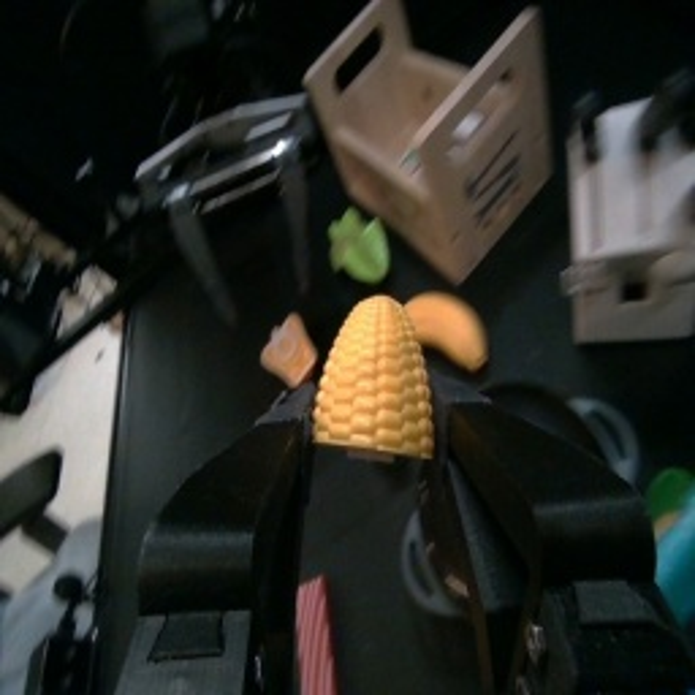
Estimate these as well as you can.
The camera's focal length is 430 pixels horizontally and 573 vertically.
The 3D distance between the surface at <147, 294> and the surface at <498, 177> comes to 22.6 in.
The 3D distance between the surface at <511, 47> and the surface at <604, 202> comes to 5.0 in.
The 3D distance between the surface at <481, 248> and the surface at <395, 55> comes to 8.6 in.
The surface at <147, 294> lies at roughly 28.0 in from the camera.
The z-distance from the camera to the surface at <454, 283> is 16.8 in.
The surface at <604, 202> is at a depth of 11.4 in.
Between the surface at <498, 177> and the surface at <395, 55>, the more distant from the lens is the surface at <395, 55>.
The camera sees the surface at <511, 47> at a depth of 13.5 in.
